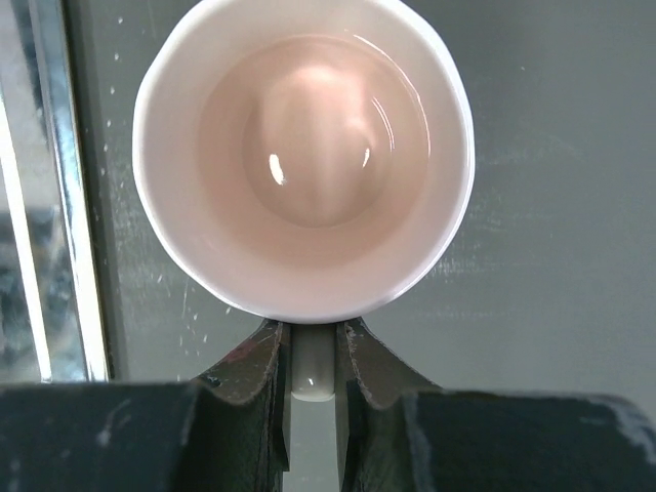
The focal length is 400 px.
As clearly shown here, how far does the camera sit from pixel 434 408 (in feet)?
0.110

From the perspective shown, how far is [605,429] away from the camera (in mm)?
32

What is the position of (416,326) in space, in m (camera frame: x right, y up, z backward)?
(0.048, -0.041, -0.216)

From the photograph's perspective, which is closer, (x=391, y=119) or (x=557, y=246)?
(x=391, y=119)

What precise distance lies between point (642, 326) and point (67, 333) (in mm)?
314

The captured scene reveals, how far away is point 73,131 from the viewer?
189 mm

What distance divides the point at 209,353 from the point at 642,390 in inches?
9.58

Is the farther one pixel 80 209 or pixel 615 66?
pixel 80 209

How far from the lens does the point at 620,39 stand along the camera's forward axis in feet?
0.574

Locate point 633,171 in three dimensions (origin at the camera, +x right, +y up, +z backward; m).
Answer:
(0.147, 0.037, -0.190)

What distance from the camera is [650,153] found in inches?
7.38

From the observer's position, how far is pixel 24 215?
0.205m

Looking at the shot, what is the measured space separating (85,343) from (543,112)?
0.266m

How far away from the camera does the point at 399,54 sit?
10.5cm

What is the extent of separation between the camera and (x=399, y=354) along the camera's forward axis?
0.725ft

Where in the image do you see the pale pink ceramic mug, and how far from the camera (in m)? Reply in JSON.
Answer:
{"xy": [308, 154], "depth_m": 0.176}

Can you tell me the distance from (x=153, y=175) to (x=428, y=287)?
14.9 cm

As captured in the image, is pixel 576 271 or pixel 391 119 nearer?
pixel 391 119
